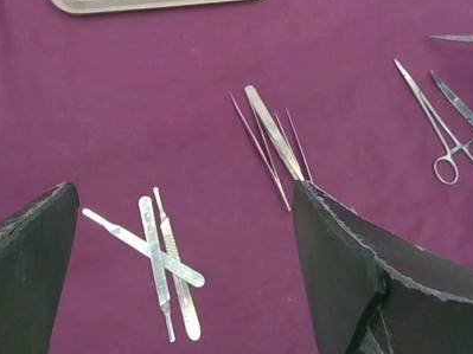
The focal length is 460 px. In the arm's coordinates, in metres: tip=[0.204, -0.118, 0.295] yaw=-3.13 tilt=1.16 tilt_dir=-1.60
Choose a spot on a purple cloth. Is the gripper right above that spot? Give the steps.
Purple cloth: at (110, 104)
Where the gripper would land: (170, 237)
Error right in the image ≈ -0.061 m
Error up in the image ≈ 0.124 m
Image right, in the arm's axes = (cos(yaw), sin(yaw)) = (cos(-3.13), sin(-3.13)) = (-1.000, -0.012)
Image up, in the arm's axes = (-sin(yaw), cos(yaw)) = (0.012, -1.000)
Move = error right * image right + error up * image up = -0.061 * (-1.000, -0.012) + 0.124 * (0.012, -1.000) = (0.062, -0.123) m
Target = tip + move = (0.204, -0.118) + (0.062, -0.123) = (0.266, -0.241) m
Length of the move = sqrt(0.062^2 + (-0.123)^2) = 0.138 m
Lined up (within 0.02 m)? 0.138 >= 0.02, so no
